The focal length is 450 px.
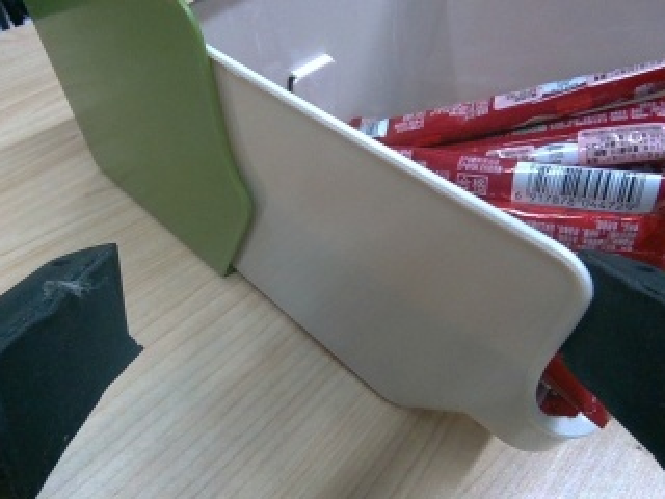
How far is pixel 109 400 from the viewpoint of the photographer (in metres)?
0.17

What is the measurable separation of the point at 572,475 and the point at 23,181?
301 millimetres

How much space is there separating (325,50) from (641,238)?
138 mm

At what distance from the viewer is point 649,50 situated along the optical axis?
164 mm

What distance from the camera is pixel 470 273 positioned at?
91 mm

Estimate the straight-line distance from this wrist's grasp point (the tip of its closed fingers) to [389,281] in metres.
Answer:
0.01

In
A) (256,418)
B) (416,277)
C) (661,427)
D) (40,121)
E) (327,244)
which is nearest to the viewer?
(661,427)

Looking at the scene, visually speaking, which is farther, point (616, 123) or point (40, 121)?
point (40, 121)

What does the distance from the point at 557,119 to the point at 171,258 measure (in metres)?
0.17

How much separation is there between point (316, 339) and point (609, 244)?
115 millimetres

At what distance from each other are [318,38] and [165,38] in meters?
0.08

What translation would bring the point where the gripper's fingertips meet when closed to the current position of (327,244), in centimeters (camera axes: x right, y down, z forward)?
(-0.3, -0.8, 1.5)

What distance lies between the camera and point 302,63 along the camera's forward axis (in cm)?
18.5

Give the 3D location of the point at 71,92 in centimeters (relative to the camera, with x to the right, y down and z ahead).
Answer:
(-12.6, -7.6, 20.7)

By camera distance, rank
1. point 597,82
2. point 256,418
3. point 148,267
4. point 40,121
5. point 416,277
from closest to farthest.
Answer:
point 416,277 < point 597,82 < point 256,418 < point 148,267 < point 40,121

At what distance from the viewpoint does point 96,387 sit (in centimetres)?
7.5

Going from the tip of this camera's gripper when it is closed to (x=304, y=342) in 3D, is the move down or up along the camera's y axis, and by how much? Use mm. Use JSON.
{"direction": "down", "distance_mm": 33}

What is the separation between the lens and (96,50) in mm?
162

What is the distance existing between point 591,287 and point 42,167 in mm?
286

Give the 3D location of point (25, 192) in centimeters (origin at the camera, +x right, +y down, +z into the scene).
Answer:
(-17.5, -3.3, 24.2)

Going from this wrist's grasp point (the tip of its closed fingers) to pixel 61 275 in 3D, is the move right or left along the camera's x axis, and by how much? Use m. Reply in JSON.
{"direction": "left", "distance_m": 0.046}

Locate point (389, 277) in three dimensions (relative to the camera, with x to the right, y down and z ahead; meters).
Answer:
(0.014, 0.007, 0.110)

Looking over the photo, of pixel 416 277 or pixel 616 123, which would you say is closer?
pixel 416 277

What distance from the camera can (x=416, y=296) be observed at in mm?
107

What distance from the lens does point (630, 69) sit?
0.15m

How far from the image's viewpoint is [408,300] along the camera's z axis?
110 mm
